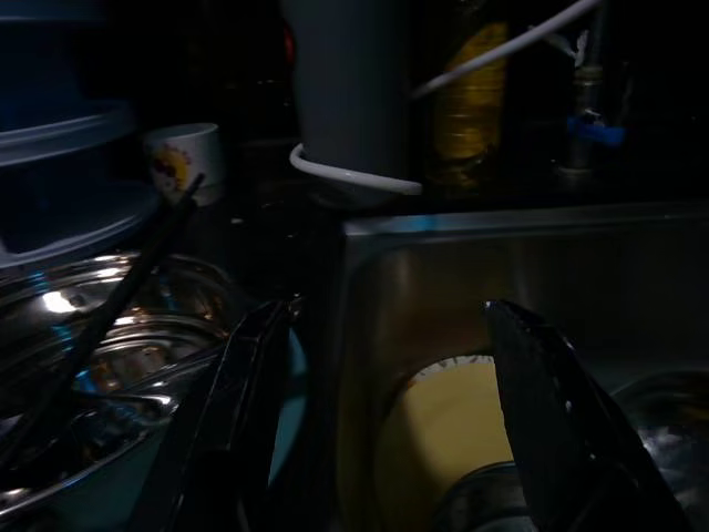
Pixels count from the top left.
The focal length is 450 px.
For this image, determine the depth of the spot at x=178, y=440.
1) 135 millimeters
2) 67 millimeters
3) 34 millimeters
4) 17 millimeters
2)

i need the depth for the spot at x=318, y=349
1) 275 millimeters
2) 598 millimeters
3) 126 millimeters
4) 58 millimeters
1)

From the viewpoint of this shot, is the spot at x=388, y=503 under 200 millimeters away?
1) Yes
2) No
2)

Could you check if the spot at x=345, y=83 is closer to the camera than 200 millimeters?
1) Yes
2) No
2)

Work out how far the spot at x=345, y=83 is from the spot at x=120, y=126.
1) 353 millimeters
2) 214 millimeters
2)

Could you estimate how far the spot at x=120, y=126 is from the camera?
1) 196 millimeters
2) 287 millimeters
3) 134 millimeters
4) 420 millimeters
4)

How far into the scene is the spot at x=554, y=338, counting from the camera?
1) 43 millimeters
2) 87 millimeters
3) 21 millimeters
2)

I want to know how far the spot at x=325, y=467 is from the camera.
1) 115 millimeters
2) 64 millimeters
3) 36 millimeters
4) 207 millimeters
4)

